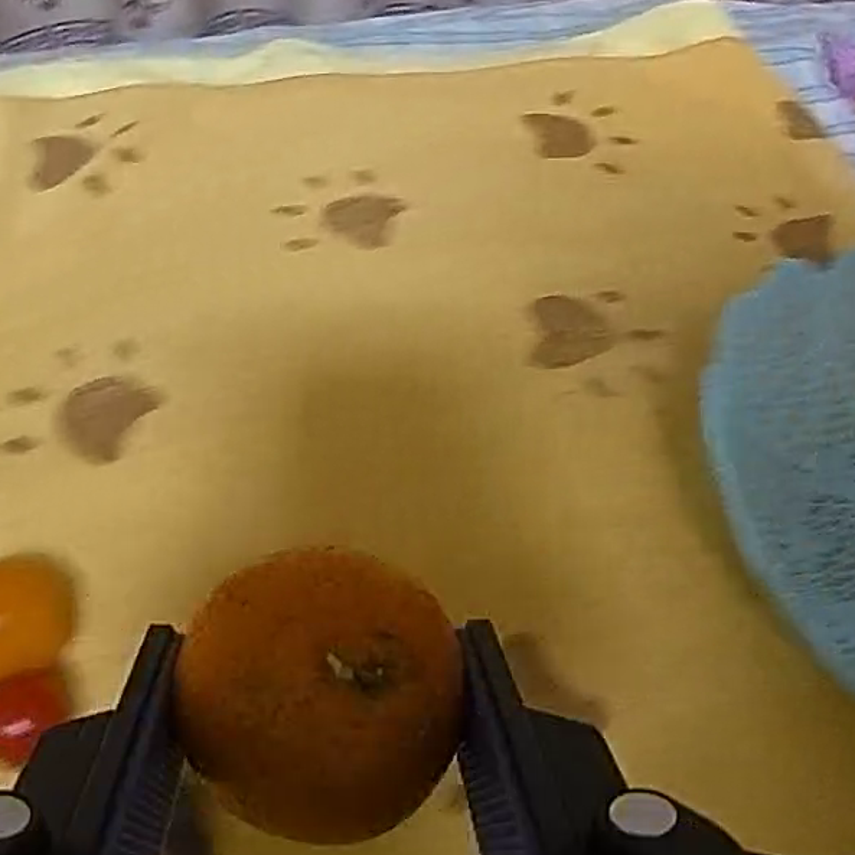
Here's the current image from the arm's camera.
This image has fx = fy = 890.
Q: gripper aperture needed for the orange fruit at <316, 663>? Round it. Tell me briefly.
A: From the image, the width of the orange fruit at <316, 663> is estimated at 3cm.
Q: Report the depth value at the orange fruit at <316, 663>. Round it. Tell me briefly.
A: The range from the camera to the orange fruit at <316, 663> is 10cm.
